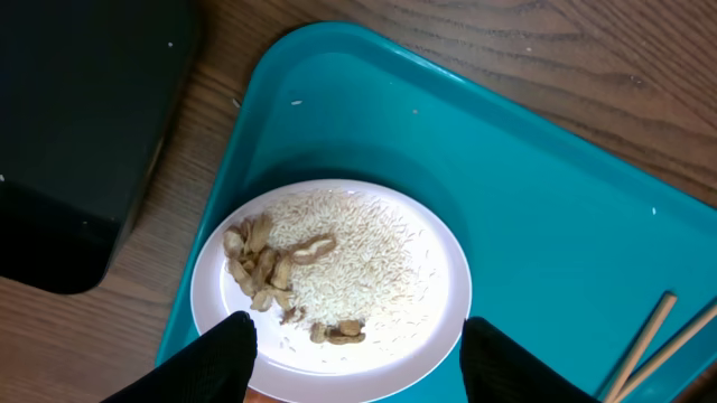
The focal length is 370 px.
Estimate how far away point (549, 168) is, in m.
0.234
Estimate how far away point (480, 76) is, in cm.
21.2
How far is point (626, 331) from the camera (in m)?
0.295
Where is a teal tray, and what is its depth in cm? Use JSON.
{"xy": [584, 236], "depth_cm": 25.6}
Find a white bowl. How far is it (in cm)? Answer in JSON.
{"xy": [305, 371], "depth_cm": 28.3}
